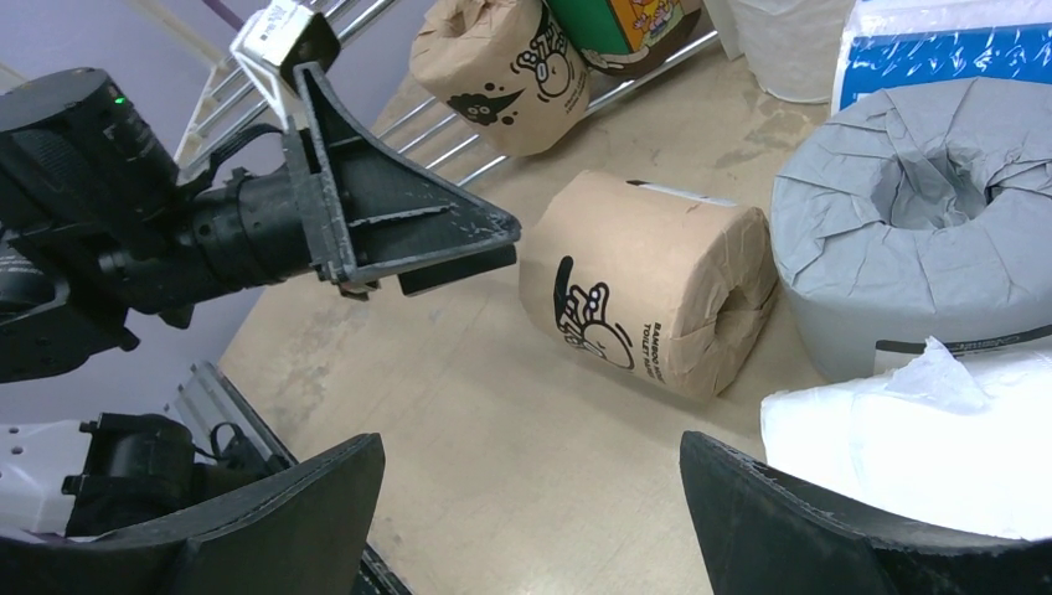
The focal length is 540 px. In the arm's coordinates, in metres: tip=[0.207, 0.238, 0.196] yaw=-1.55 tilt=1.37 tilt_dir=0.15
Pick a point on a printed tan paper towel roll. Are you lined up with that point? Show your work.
Printed tan paper towel roll: pixel (648, 259)
Spot straight below the gripper: (730, 542)
Offset right in the picture ≈ 0.014 m (measured in the arm's xy plane; from this camera angle, the point appears left of the landing spot)
Offset up in the picture ≈ 0.112 m
Picture right, in the arm's axes = (cos(yaw), sin(yaw)) = (cos(-1.55), sin(-1.55)) = (0.021, -1.000)
Picture up, in the arm's axes = (-sin(yaw), cos(yaw)) = (1.000, 0.021)
Move = offset right × picture right + offset up × picture up = 0.014 × (0.021, -1.000) + 0.112 × (1.000, 0.021) = (0.112, -0.012) m
Target = tip + move = (0.207, 0.238) + (0.112, -0.012) = (0.319, 0.226) m
Distance to move = √(0.112² + (-0.012)²) = 0.113 m
Lined up (within 0.02 m)? 0.113 ≥ 0.02, so no
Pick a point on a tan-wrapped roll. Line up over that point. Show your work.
Tan-wrapped roll: pixel (494, 62)
Spot straight below the gripper: (730, 542)
Offset right in the picture ≈ -0.064 m
Offset up in the picture ≈ 0.310 m
Picture right, in the arm's axes = (cos(yaw), sin(yaw)) = (cos(-1.55), sin(-1.55)) = (0.021, -1.000)
Picture up, in the arm's axes = (-sin(yaw), cos(yaw)) = (1.000, 0.021)
Move = offset right × picture right + offset up × picture up = -0.064 × (0.021, -1.000) + 0.310 × (1.000, 0.021) = (0.309, 0.071) m
Target = tip + move = (0.207, 0.238) + (0.309, 0.071) = (0.516, 0.309) m
Distance to move = √(0.309² + 0.071²) = 0.317 m
Lined up before moving (within 0.02 m)? 0.317 ≥ 0.02, so no
